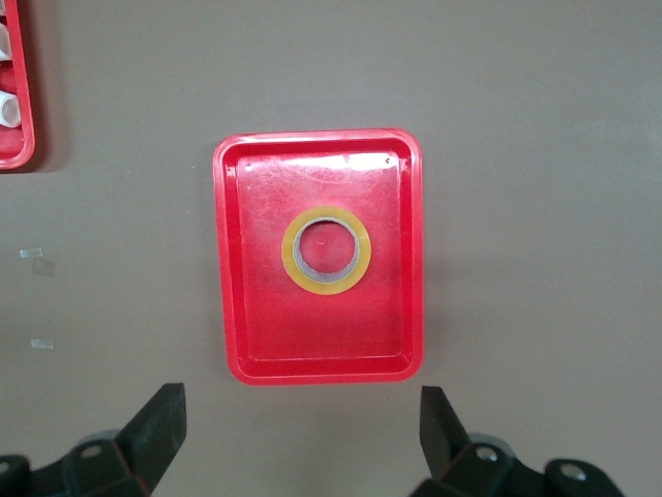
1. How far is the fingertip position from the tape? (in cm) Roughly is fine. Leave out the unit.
39
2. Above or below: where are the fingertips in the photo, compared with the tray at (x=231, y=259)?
below
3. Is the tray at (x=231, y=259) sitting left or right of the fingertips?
left
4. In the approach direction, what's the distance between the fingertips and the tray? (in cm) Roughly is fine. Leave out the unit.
37
